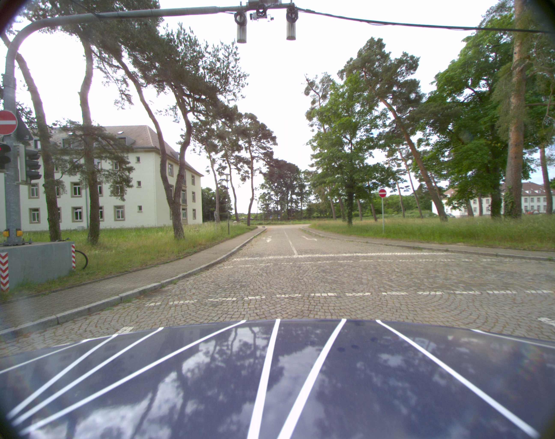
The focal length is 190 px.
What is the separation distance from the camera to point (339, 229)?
18.6 metres

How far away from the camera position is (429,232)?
427 inches

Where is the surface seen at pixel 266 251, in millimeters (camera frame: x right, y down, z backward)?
(-627, 1603, -10385)

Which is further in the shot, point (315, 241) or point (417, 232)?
point (315, 241)

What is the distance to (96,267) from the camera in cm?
602

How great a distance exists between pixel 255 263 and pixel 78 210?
34.1 metres

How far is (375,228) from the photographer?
1388 cm

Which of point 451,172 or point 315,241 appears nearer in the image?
point 315,241

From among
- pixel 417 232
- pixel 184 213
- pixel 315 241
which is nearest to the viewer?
pixel 417 232

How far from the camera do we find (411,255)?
8668 millimetres

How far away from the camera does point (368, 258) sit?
8.03 metres

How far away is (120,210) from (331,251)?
30997 mm

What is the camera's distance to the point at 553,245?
7723 mm

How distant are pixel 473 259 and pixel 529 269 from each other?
1653 mm

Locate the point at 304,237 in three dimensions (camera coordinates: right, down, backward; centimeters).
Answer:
(233, 145, -1748)

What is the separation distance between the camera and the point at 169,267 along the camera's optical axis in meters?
7.17

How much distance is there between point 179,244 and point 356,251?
9098 millimetres

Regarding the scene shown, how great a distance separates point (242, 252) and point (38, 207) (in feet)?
119

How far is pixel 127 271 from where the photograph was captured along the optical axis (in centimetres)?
634

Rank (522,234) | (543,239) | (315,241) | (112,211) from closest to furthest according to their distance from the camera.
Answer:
(543,239) < (522,234) < (315,241) < (112,211)

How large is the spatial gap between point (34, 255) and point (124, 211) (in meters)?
28.1

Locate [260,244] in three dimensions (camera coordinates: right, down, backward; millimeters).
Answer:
(-1317, 1588, -13932)

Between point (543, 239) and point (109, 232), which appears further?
point (109, 232)
